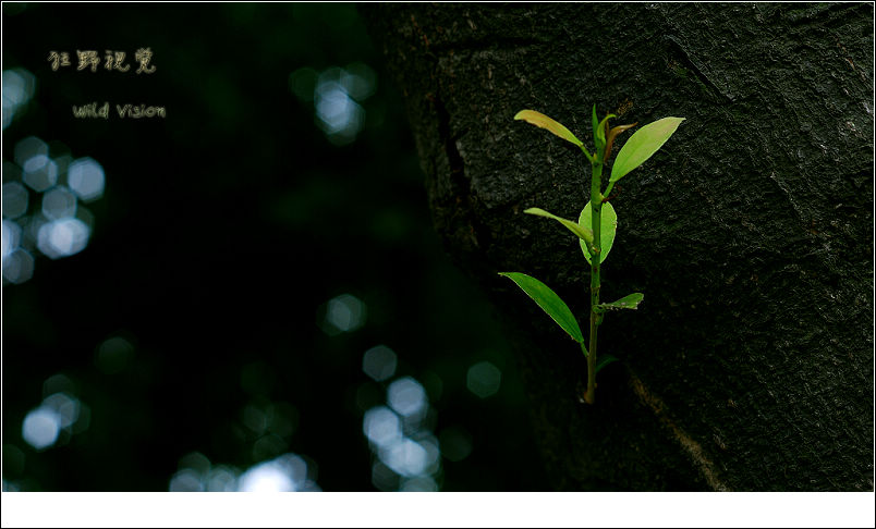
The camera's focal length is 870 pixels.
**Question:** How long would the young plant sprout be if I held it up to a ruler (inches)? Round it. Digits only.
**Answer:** 5

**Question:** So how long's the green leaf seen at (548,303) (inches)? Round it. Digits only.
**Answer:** 2

